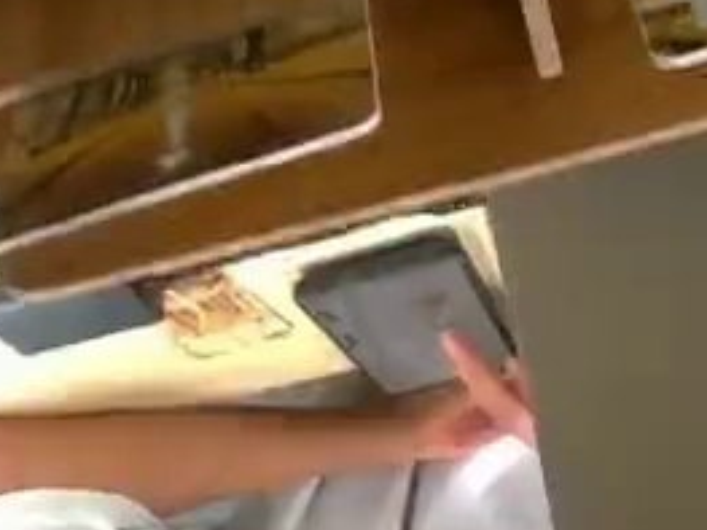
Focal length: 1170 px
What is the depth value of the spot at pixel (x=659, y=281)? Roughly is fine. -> Approximately 13 inches.
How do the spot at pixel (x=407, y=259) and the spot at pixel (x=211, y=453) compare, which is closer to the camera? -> The spot at pixel (x=407, y=259).
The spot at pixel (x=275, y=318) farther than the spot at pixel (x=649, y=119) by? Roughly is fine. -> Approximately 15 inches.
